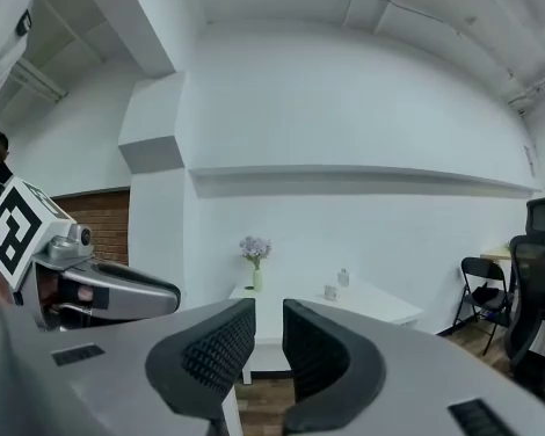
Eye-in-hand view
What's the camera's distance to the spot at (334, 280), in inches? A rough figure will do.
Its depth is about 42 inches.
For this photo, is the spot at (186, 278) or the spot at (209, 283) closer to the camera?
The spot at (186, 278), by the look of it.
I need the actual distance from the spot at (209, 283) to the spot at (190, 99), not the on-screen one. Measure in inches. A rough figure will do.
Close to 51 inches.
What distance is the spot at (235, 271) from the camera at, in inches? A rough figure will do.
It's roughly 44 inches from the lens.
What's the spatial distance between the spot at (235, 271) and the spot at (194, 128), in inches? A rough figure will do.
Roughly 40 inches.
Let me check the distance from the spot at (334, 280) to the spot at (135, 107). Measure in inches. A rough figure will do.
Just about 70 inches.
